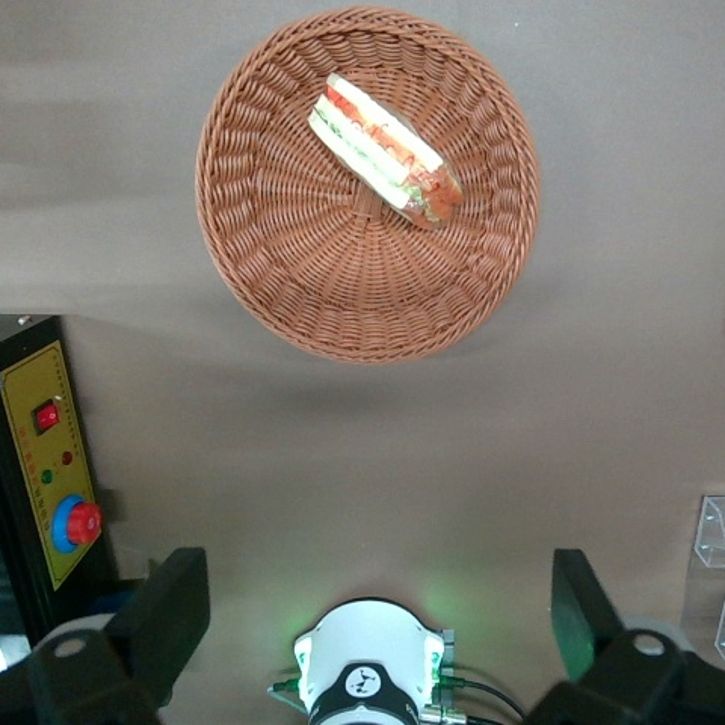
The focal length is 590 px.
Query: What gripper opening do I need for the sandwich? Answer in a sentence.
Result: It's about 5.1 cm across.
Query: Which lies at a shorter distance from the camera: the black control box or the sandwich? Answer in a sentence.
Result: The sandwich is closest.
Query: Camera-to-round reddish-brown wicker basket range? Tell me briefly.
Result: Approximately 55.6 cm.
